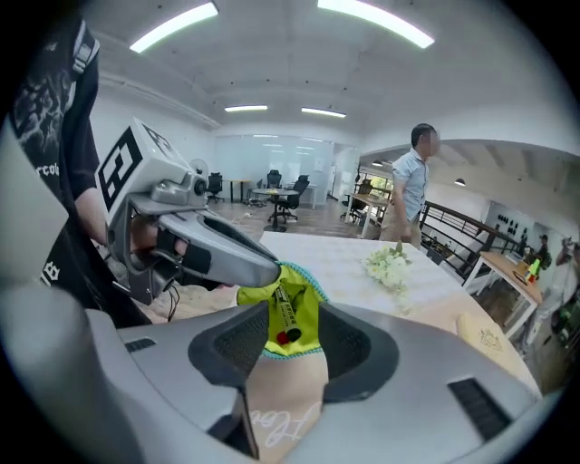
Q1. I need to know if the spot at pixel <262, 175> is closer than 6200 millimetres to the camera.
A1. yes

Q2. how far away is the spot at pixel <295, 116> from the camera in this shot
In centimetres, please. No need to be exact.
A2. The camera is 396 centimetres from the spot at pixel <295, 116>.

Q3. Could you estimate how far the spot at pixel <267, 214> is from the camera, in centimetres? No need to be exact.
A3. 375 centimetres or so.

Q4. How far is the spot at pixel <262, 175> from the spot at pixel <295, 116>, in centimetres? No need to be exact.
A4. roughly 248 centimetres

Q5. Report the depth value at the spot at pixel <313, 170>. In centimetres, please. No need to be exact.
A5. Around 478 centimetres.

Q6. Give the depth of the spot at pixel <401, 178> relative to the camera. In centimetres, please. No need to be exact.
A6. I'd estimate 81 centimetres.

